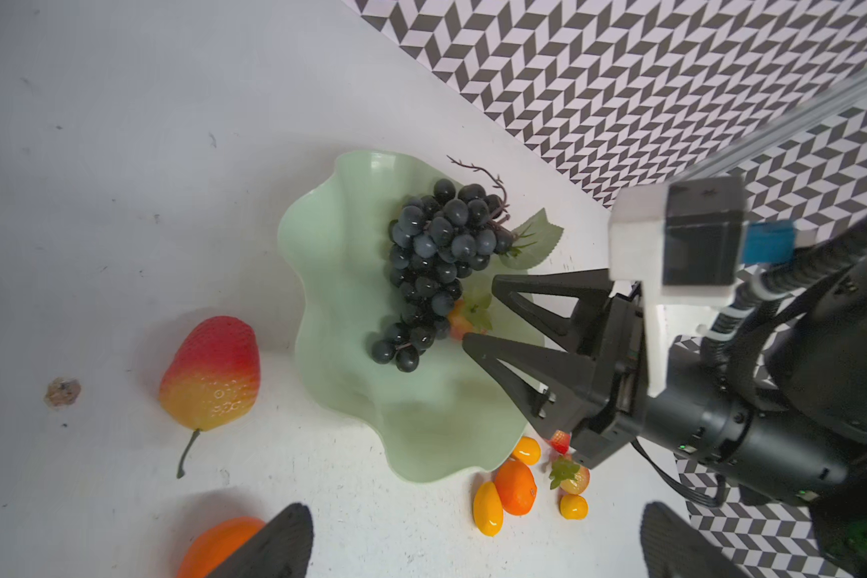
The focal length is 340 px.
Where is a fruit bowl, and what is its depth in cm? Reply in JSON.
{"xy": [447, 422], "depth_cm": 26.1}
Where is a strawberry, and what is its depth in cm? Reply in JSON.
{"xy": [210, 380], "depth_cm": 16.3}
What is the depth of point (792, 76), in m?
0.530
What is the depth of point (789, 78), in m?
0.534
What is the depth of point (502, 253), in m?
0.260
